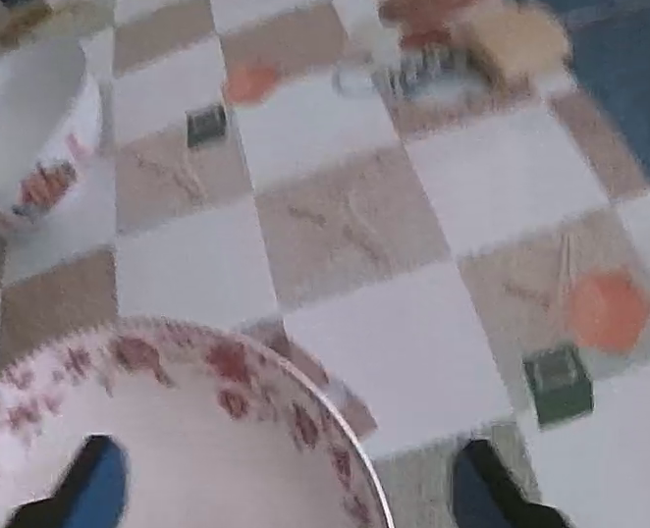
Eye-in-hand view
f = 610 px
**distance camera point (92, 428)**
0.211 m.

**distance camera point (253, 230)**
0.246 m.

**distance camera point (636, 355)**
0.183 m.

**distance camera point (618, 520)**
0.158 m.

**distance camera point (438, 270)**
0.217 m.

